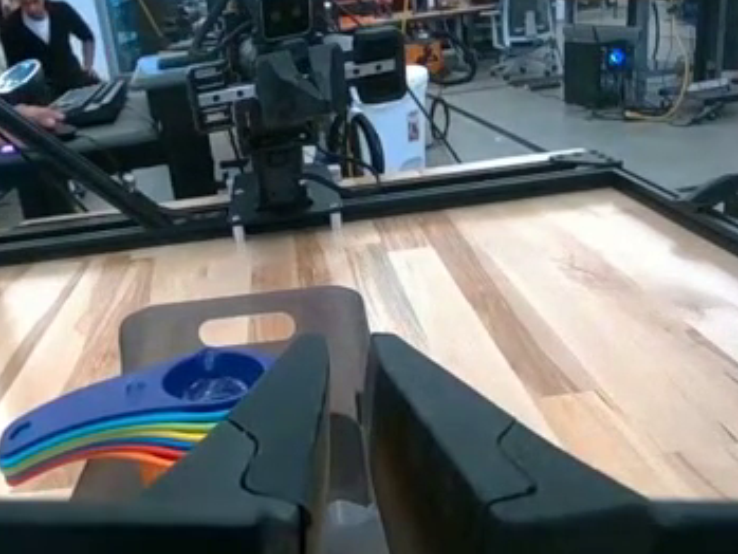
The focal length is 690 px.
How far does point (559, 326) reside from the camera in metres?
0.513

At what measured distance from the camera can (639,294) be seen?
1.805 feet

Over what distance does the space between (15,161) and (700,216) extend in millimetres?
926

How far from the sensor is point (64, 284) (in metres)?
0.650

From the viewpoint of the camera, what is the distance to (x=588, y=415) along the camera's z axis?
1.356ft

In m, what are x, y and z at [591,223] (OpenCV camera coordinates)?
(0.212, -0.053, 0.694)

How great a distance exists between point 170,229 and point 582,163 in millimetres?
482

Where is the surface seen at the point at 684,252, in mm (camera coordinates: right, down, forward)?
(263, -21, 615)

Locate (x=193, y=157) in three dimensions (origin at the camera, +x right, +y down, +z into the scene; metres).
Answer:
(-0.295, -0.200, 1.116)

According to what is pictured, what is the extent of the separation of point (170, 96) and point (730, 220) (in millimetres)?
816

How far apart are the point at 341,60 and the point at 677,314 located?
32.0 cm

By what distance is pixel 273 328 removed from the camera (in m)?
0.516

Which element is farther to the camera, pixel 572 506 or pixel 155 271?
pixel 155 271

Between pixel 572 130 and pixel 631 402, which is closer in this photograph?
pixel 631 402

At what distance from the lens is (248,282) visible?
626 mm

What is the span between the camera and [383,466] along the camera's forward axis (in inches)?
3.89

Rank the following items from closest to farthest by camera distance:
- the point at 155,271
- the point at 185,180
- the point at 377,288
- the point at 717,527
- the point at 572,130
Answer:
the point at 717,527 → the point at 377,288 → the point at 155,271 → the point at 185,180 → the point at 572,130

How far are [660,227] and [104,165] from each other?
824mm

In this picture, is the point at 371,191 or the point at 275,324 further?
the point at 371,191

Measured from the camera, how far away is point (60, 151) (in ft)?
2.255

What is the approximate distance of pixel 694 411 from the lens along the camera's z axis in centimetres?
41.2

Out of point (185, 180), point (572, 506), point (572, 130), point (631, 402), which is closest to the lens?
point (572, 506)

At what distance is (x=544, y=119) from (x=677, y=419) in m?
4.588
